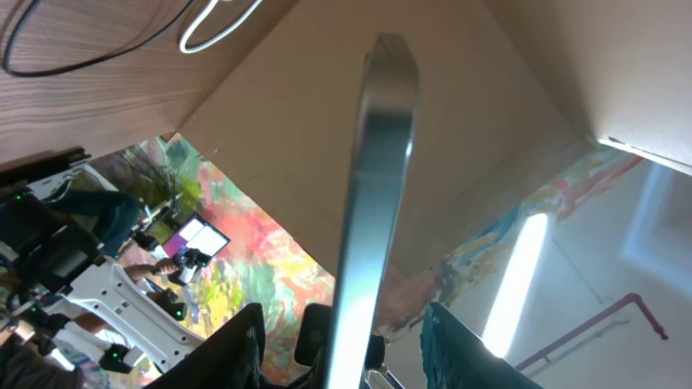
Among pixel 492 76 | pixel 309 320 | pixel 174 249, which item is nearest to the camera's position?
pixel 309 320

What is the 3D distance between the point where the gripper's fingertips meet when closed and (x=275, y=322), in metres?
3.14

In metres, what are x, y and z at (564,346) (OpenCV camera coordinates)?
(1.438, 0.992, 2.284)

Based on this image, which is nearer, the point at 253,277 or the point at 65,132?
the point at 65,132

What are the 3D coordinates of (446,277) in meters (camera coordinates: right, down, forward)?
(0.789, 0.646, 2.776)

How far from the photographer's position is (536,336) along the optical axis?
2286 millimetres

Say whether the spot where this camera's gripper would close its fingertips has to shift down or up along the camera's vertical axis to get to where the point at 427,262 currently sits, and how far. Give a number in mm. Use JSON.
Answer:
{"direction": "down", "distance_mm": 168}

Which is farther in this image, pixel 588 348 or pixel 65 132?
pixel 588 348

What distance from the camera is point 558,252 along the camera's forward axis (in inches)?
90.42

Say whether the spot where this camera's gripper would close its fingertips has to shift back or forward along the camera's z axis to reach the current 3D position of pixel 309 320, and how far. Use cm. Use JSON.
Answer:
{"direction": "forward", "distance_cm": 15.7}

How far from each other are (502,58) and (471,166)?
0.28 metres

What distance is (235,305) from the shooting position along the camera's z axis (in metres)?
2.94

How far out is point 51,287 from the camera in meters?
0.43

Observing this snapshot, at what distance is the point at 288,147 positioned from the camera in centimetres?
94.9

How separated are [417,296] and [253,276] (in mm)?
1343

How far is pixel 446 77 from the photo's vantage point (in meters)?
0.87

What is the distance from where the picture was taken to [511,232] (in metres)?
2.64

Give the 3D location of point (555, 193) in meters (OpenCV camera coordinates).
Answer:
(1.401, -0.012, 2.337)

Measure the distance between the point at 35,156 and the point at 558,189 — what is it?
103.07 inches

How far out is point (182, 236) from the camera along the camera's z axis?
250.3cm

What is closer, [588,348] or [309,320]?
[309,320]

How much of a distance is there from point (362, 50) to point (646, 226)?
2.60 metres

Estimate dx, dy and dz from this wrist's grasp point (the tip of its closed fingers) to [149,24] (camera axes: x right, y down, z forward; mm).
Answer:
(-239, -243, 328)

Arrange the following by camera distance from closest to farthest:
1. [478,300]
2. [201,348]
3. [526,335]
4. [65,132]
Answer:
[201,348]
[65,132]
[526,335]
[478,300]

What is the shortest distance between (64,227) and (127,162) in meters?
2.11

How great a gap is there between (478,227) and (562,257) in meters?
1.69

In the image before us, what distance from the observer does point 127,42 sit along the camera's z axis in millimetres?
418
